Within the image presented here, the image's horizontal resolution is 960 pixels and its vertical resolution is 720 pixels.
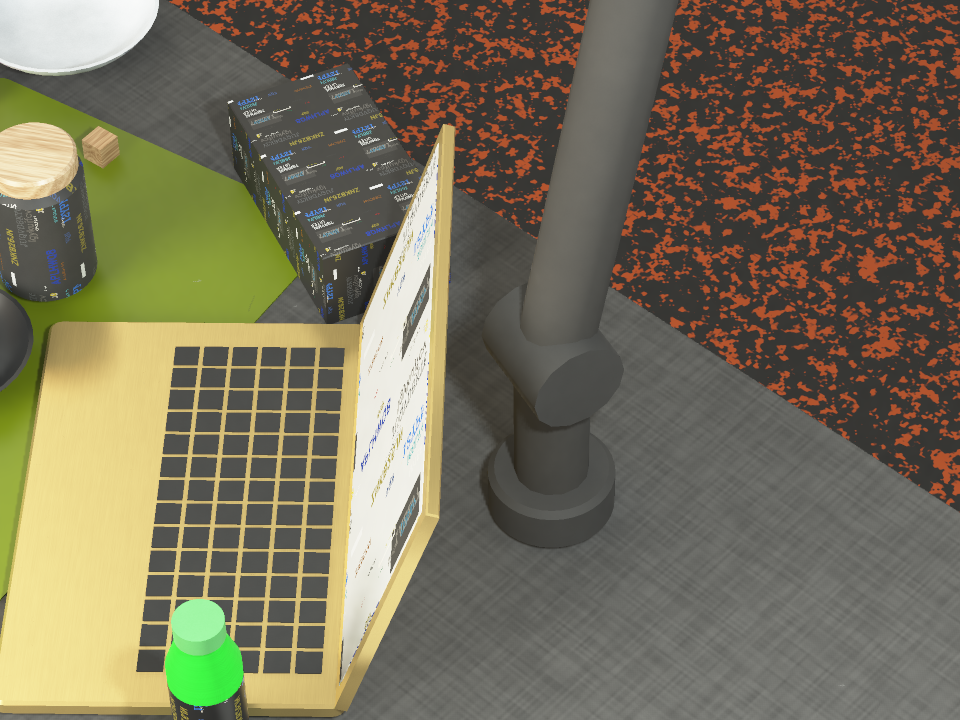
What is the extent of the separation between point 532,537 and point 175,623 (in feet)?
0.912

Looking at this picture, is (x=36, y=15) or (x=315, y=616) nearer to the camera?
(x=315, y=616)

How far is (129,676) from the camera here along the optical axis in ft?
6.041

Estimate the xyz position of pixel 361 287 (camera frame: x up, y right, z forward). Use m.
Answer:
(0.048, -0.078, 2.037)

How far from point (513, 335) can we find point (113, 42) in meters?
0.543

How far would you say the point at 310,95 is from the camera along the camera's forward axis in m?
2.106

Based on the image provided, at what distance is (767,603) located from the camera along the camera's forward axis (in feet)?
6.197

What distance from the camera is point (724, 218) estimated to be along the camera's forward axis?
10.868 feet

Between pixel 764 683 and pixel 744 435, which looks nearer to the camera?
pixel 764 683

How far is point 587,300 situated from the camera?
1785mm

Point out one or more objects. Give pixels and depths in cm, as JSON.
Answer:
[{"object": "jar", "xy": [44, 214], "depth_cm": 199.9}, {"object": "bottle", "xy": [204, 666], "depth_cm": 173.2}]

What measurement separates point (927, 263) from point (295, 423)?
4.682 feet

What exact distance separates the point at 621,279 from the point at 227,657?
156.3cm

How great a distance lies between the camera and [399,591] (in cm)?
174.1

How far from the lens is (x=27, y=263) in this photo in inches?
79.99

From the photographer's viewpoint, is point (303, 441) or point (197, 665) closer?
point (197, 665)

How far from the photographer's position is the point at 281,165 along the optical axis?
206.0 cm

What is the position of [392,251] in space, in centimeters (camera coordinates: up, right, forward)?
(6.9, -5.6, 197.5)
